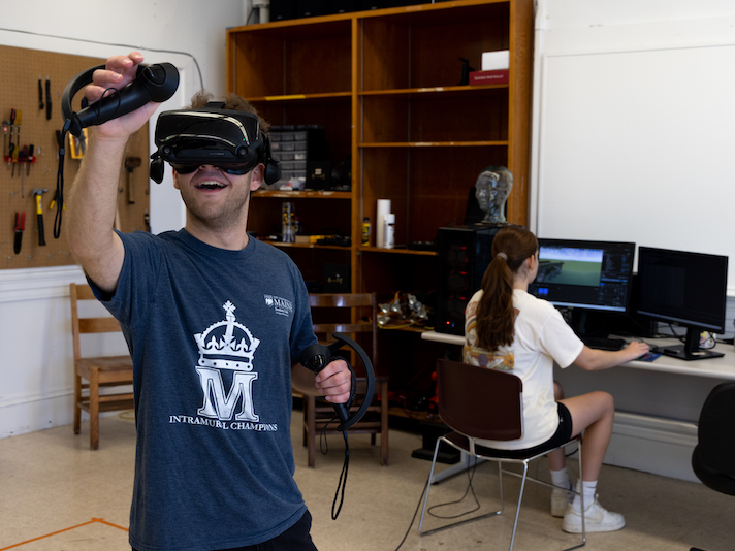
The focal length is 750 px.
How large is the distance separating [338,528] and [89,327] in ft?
7.00

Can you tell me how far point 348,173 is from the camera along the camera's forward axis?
4.68 metres

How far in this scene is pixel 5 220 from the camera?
167 inches

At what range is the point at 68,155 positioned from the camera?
4381mm

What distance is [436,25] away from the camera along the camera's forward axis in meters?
4.59

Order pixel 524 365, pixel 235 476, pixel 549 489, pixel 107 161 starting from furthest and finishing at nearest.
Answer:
pixel 549 489 > pixel 524 365 > pixel 235 476 > pixel 107 161

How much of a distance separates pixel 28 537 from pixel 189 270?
2239 millimetres

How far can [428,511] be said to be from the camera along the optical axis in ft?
10.8

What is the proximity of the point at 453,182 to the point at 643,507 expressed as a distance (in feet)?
7.21

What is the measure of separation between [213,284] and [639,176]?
3.05 m

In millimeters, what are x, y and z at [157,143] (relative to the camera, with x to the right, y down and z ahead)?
(-351, -220, 1253)

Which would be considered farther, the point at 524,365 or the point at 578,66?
the point at 578,66

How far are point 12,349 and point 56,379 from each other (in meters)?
0.32

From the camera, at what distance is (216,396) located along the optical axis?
1.29 metres

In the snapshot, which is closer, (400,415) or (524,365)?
(524,365)

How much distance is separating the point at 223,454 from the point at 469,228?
261cm

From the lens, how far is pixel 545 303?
286 centimetres

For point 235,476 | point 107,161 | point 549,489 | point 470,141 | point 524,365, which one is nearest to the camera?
point 107,161

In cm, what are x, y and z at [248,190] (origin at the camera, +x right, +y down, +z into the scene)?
(-22, -16, 137)

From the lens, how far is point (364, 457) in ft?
13.1

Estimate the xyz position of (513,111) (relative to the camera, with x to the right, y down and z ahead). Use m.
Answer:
(0.77, -0.87, 3.95)

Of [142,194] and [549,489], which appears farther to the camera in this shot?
[142,194]

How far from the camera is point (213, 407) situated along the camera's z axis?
50.7 inches
